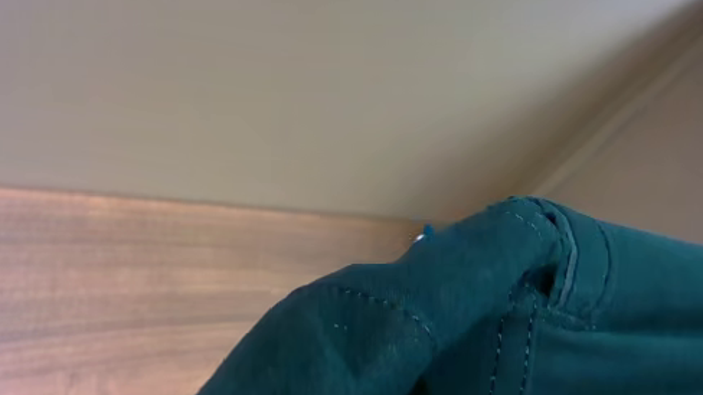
1. Would the spot at pixel (529, 36) be farther from the viewpoint than the spot at pixel (625, 188)? True or false?
false
2. closest to cam between the spot at pixel (553, 98) and the spot at pixel (81, 375)?
the spot at pixel (81, 375)
3. How far off is the spot at pixel (323, 196) from whoever took this picture?
0.882 m
4. From the camera's viewpoint, is the spot at pixel (542, 36) closer in than the spot at pixel (130, 310)? True or false?
false
5. Give me the direct distance from the spot at pixel (542, 36) to the spot at pixel (625, 188).
0.437 m
6. Distance from the spot at pixel (323, 196) to the spot at pixel (529, 36)?
0.452 m
